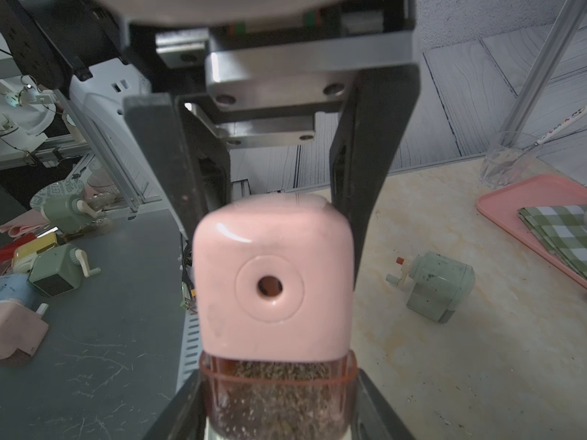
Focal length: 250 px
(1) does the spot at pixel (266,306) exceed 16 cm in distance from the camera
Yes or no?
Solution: no
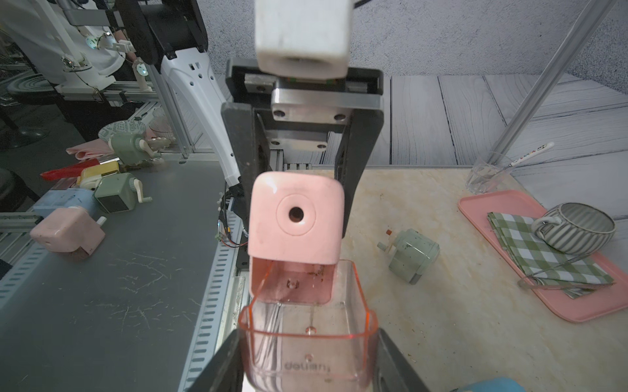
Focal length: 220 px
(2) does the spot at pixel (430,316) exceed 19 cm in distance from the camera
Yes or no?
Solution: yes
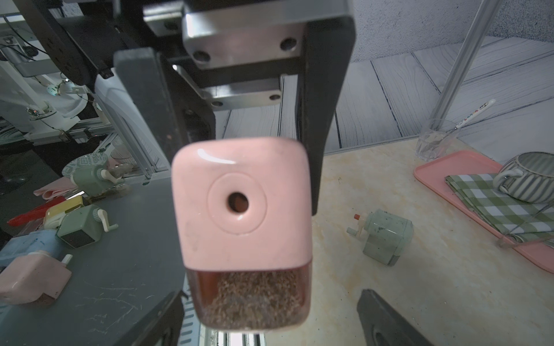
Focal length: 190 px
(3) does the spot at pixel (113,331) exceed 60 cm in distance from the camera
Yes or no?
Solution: no
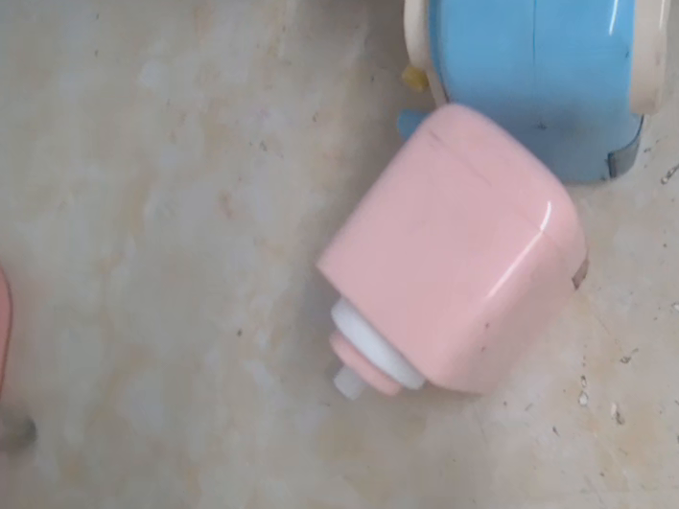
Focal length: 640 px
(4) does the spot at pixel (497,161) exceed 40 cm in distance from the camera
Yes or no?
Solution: no
